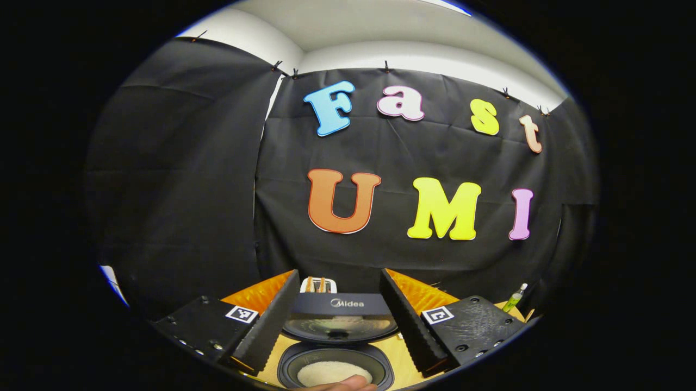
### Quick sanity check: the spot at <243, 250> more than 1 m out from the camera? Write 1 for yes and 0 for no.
0

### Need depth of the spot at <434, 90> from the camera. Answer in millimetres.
632 mm.

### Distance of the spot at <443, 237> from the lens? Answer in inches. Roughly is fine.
I'd say 26 in.

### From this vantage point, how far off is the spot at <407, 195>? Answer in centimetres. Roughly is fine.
About 70 cm from the camera.

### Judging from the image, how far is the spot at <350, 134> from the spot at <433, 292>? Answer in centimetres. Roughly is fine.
About 75 cm.

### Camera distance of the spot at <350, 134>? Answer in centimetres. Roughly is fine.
Close to 73 cm.

